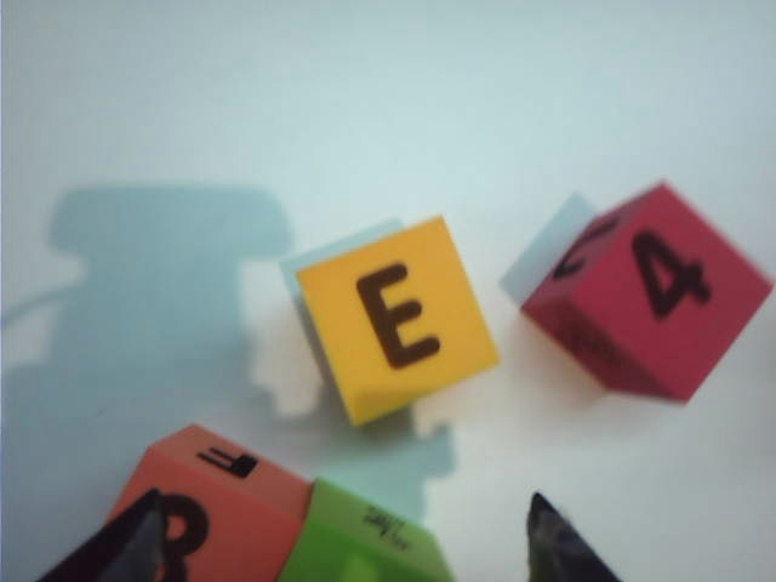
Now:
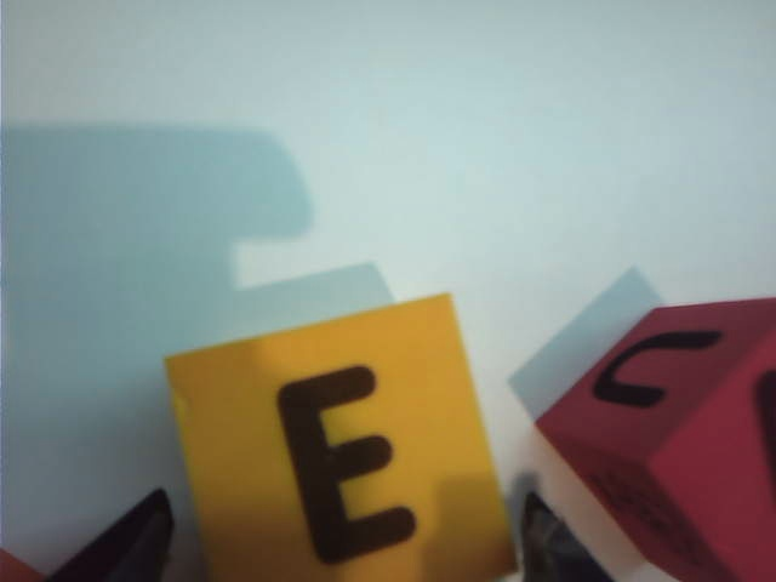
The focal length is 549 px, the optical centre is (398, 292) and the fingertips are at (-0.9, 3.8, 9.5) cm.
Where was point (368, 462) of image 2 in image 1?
[410, 314]
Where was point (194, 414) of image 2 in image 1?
[315, 299]
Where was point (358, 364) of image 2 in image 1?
[396, 261]
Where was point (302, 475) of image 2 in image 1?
[376, 325]
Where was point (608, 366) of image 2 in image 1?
[563, 260]
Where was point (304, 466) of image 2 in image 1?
[376, 320]
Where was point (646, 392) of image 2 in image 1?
[577, 264]
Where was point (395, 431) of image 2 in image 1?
[422, 296]
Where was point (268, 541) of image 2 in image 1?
[363, 361]
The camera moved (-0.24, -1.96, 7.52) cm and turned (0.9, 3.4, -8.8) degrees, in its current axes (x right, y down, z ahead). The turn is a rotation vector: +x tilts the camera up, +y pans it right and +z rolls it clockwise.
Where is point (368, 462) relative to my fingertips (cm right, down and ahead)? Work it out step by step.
Same point in image 1: (410, 314)
Lens distortion: small
Without the rotation = (410, 314) rotated by (-0.9, -3.4, 8.8) degrees = (373, 322)
Disparity in y = 322 - 462 = -140 px
Pixels from centre = 322 - 292 = 30 px
Depth = (focal length * move down - pixels from centre * move ahead) / disparity = (549 * (-1.96) - 30 * 7.52) / (-140) = (-1076.04 - 225.6) / (-140) = -1301.64 / (-140) = 9.3 cm
Right of the camera = (x - centre x) * depth / focal length = (368 - 398) * 9.3 / 549 = -0.5 cm
Down from the camera = (y - centre y) * depth / focal length = (462 - 292) * 9.3 / 549 = 2.9 cm
Offset = (right, down, depth) - fingertips = (-0.5, 2.9, 9.3) - (-0.9, 3.8, 9.5) = (0.4, -0.9, -0.2) cm
Between the fingers? yes
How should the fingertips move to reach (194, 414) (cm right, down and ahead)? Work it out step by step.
Same point in image 1: (315, 299)
Lens distortion: small
Without the rotation = (315, 299) rotated by (-0.9, -3.4, 8.8) degrees = (281, 292)
Disparity in y = 292 - 414 = -122 px
Pixels from centre = 292 - 292 = 0 px
Depth = (focal length * move down - pixels from centre * move ahead) / disparity = (549 * (-1.96) - 0 * 7.52) / (-122) = (-1076.04 - 0) / (-122) = -1076.04 / (-122) = 8.8 cm
Right of the camera = (x - centre x) * depth / focal length = (194 - 398) * 8.8 / 549 = -3.3 cm
Down from the camera = (y - centre y) * depth / focal length = (414 - 292) * 8.8 / 549 = 2.0 cm
Offset = (right, down, depth) - fingertips = (-3.3, 2.0, 8.8) - (-0.9, 3.8, 9.5) = (-2.4, -1.8, -0.7) cm
Between the fingers? no
